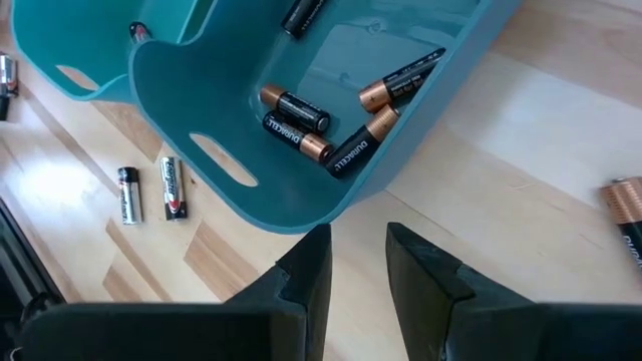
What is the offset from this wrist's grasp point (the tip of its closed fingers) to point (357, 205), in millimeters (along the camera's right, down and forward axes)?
(10, -6, 82)

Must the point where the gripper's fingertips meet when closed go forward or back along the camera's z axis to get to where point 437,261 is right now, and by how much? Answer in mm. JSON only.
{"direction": "back", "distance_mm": 33}

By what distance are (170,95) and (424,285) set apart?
0.16m

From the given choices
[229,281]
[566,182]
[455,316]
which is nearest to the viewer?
[455,316]

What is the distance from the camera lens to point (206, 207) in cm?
24.7

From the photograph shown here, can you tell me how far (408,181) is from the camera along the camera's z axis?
177 millimetres

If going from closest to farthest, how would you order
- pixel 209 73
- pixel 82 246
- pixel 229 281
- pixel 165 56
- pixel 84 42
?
pixel 165 56 → pixel 209 73 → pixel 229 281 → pixel 84 42 → pixel 82 246

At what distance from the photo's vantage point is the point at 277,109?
0.682 ft

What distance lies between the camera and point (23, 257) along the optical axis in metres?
0.38

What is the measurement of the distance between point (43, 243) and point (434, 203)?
41.8 centimetres

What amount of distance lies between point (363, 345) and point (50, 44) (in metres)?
0.30

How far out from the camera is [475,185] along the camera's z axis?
162mm

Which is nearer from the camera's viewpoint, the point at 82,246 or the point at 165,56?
the point at 165,56

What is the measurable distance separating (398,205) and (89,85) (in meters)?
0.23

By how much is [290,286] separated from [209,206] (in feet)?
0.65

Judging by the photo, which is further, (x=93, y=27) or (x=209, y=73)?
(x=93, y=27)

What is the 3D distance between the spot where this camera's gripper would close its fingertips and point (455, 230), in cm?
8.0

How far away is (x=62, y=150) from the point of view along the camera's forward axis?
349mm

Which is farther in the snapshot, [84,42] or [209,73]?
[84,42]

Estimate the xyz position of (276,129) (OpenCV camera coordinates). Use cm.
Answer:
(-2.9, -3.3, 20.3)

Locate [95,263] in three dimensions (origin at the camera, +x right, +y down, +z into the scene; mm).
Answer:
(-219, 77, 312)

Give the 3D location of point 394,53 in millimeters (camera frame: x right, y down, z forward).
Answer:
(40, -72, 180)

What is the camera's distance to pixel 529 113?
15.2 centimetres

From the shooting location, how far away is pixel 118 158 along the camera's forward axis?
11.85 inches

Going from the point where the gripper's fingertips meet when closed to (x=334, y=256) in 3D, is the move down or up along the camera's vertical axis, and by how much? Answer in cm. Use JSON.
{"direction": "down", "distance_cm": 2.5}

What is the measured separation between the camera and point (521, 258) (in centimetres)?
15.2

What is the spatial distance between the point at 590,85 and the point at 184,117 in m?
0.19
